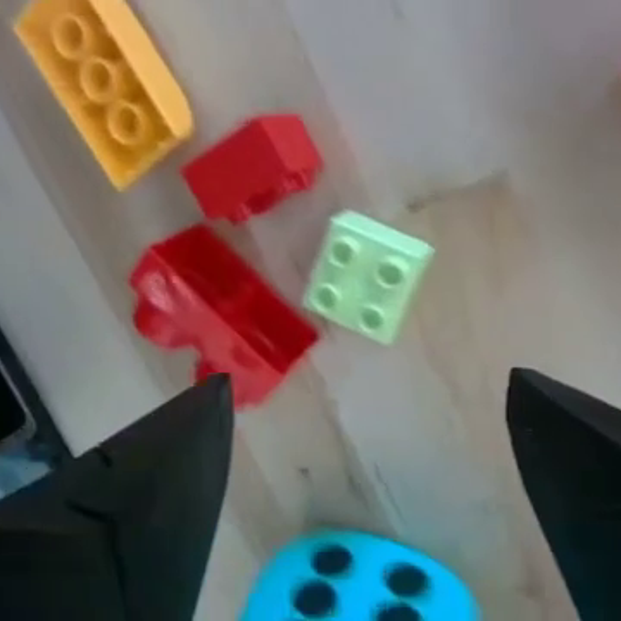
In a horizontally flipped copy of this photo, which side of the yellow brick located at [83, 37] would the pale green two-by-two brick located at [371, 264] be on: right or left? -> left
If a scanner moves across this frame left to right, which of the yellow brick located at [83, 37] or the pale green two-by-two brick located at [371, 264] gets scanned earlier? -> the yellow brick
